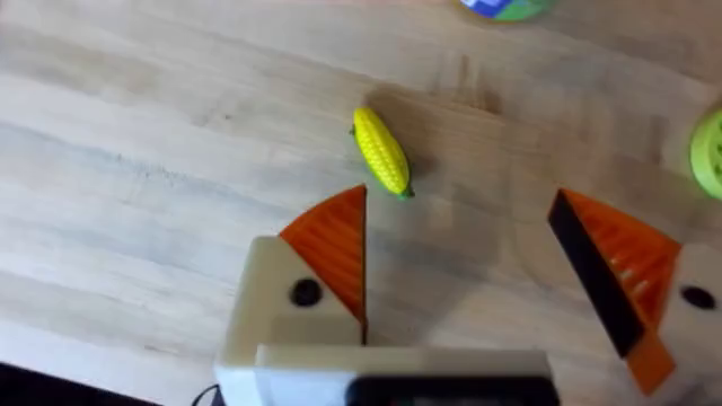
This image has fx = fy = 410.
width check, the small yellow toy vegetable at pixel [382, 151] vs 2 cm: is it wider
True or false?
true

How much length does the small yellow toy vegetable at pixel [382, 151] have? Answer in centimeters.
It measures roughly 9.6 cm.

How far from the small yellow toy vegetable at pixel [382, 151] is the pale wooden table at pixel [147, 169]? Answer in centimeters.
Around 22.7 cm, point to point.

